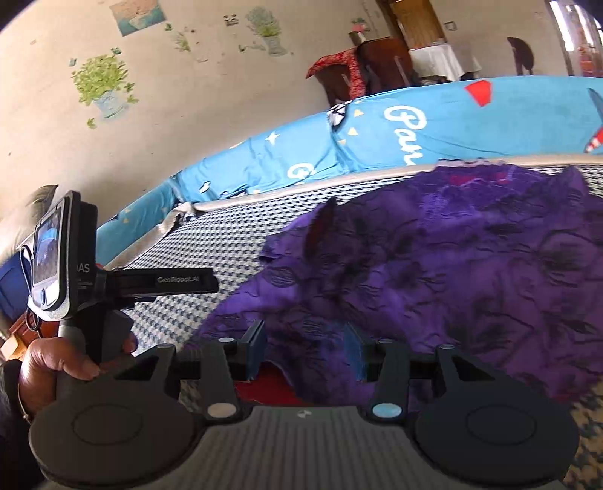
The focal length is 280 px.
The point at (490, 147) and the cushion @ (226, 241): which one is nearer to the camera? The point at (490, 147).
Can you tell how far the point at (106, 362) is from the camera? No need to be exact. Approximately 17 centimeters.
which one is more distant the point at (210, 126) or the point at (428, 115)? The point at (210, 126).
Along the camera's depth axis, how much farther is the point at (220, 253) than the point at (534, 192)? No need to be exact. Approximately 29 centimeters.
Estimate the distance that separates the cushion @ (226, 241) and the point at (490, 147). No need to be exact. Approximately 59 centimeters.
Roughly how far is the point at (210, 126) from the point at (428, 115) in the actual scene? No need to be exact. Approximately 135 centimeters.
